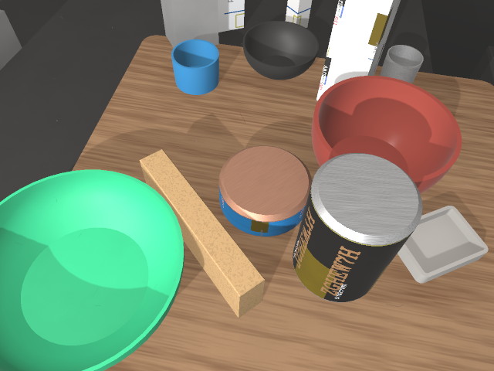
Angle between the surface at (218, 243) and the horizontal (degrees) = 0
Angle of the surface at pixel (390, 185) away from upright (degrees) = 90
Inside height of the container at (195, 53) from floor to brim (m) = 0.036
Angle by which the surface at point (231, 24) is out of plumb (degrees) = 0
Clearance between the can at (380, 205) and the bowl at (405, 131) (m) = 0.011
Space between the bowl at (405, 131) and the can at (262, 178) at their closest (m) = 0.011
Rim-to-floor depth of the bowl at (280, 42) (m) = 0.035
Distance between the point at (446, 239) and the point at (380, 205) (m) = 0.150
